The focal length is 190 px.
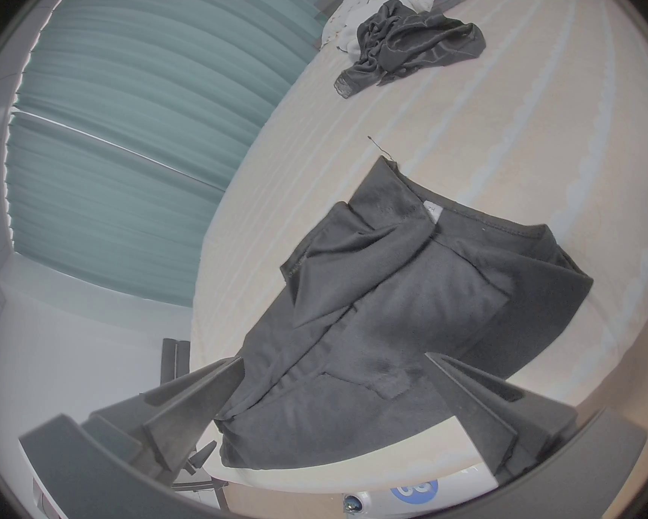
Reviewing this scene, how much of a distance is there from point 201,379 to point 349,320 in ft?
0.484

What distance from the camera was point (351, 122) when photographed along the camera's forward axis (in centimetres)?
31.0

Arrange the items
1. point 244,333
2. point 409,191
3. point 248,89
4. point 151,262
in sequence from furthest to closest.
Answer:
1. point 151,262
2. point 248,89
3. point 244,333
4. point 409,191

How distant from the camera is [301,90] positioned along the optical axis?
0.692 metres

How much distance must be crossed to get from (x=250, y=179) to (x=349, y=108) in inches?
21.61

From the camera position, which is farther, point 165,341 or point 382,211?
point 165,341

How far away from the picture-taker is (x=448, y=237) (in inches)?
5.64

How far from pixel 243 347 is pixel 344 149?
1.340 ft

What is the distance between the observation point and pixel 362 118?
0.941 ft

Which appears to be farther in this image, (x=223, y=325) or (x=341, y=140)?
(x=223, y=325)

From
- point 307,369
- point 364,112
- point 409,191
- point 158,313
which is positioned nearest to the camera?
point 409,191

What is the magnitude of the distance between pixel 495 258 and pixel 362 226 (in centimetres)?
13.0

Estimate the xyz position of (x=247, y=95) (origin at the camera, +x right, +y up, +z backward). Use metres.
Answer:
(-0.563, 1.189, -1.107)

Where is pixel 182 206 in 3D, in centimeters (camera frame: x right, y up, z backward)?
(-124.4, 46.2, -145.9)

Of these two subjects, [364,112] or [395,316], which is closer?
[395,316]

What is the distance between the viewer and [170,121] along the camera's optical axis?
39.26 inches

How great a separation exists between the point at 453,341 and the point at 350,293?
10.6cm

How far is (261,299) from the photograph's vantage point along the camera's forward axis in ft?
1.173

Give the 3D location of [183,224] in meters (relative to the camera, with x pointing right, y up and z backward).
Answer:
(-1.305, 0.328, -1.566)

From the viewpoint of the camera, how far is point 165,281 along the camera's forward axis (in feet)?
6.088

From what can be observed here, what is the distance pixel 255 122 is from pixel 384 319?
1659mm

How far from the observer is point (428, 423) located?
105mm

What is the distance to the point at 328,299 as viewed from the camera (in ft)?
0.690
